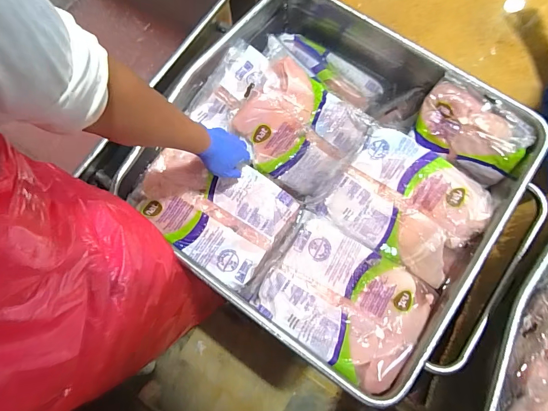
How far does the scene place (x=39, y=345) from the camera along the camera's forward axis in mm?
258

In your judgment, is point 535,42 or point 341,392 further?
point 535,42

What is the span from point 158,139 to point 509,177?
0.724 metres

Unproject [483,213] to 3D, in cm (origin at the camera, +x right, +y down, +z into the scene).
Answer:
(40.8, 1.6, 70.4)

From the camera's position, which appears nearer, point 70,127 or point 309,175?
point 70,127

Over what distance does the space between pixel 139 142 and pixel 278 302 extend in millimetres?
380

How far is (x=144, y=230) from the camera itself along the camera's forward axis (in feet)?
1.917

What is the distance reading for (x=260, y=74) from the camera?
2.442ft

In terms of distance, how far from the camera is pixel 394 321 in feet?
2.243

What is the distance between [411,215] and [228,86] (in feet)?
1.533

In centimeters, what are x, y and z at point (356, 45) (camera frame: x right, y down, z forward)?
(20.3, -39.8, 88.1)

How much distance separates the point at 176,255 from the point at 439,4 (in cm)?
168.3

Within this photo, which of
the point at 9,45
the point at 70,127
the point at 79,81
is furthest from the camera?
the point at 70,127

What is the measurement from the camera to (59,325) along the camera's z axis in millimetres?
283

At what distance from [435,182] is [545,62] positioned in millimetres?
1240

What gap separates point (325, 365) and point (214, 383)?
76.4 centimetres

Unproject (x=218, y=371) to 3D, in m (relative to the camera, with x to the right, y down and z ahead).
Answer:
(-0.192, 0.579, 1.268)

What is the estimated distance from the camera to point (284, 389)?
1.250 metres

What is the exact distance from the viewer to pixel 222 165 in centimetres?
60.0

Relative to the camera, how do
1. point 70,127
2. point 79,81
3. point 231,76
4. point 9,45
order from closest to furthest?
1. point 9,45
2. point 79,81
3. point 70,127
4. point 231,76

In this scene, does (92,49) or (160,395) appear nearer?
(92,49)

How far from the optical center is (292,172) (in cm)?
79.2

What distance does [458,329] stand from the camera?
845mm
